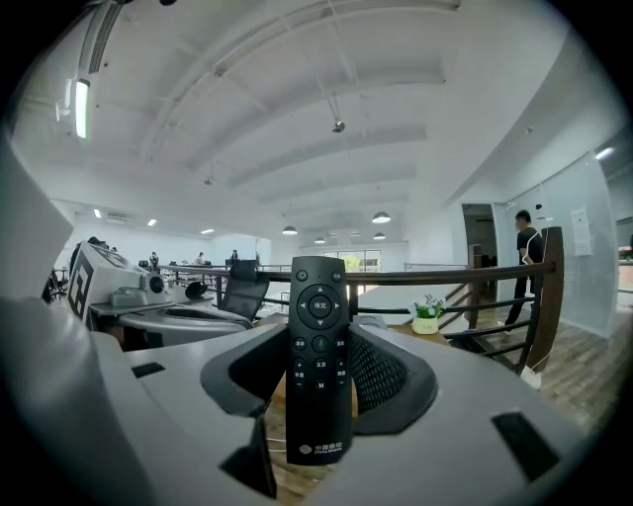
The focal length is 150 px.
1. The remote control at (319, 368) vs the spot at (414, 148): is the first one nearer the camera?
yes
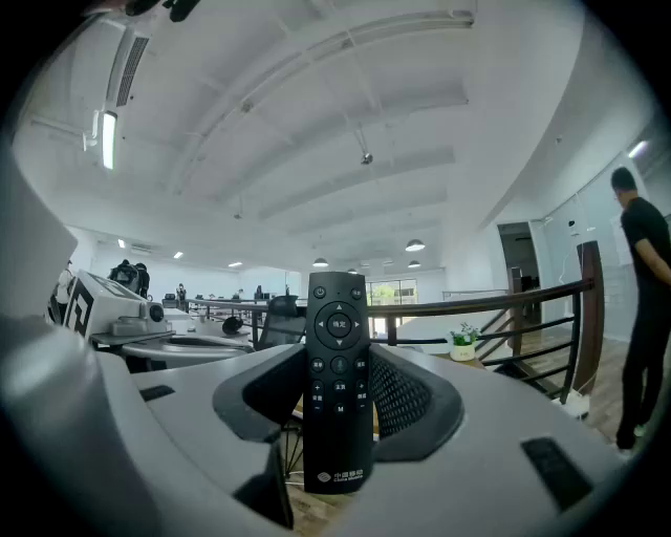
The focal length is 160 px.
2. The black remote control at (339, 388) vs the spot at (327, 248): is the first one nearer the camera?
yes
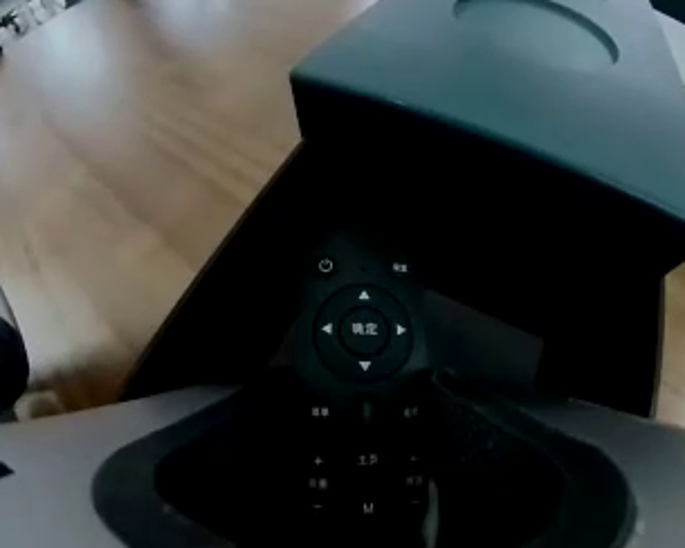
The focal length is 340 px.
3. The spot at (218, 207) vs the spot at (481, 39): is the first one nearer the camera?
no
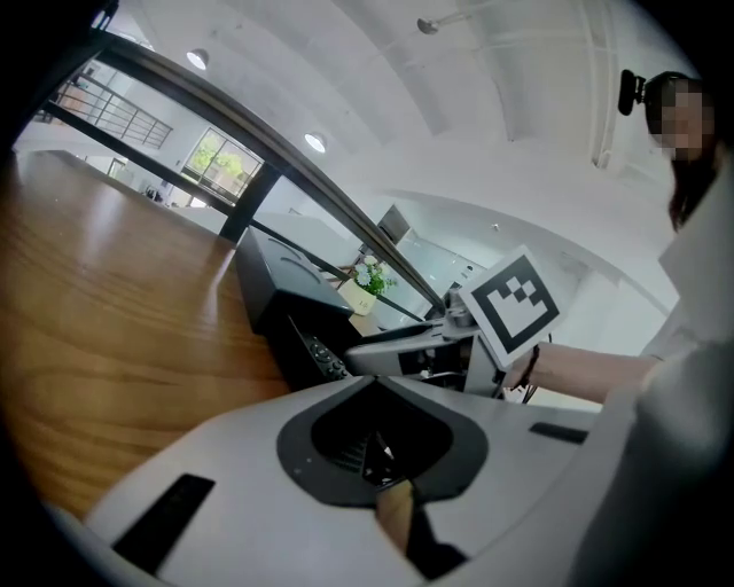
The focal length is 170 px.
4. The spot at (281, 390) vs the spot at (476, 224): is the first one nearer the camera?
yes
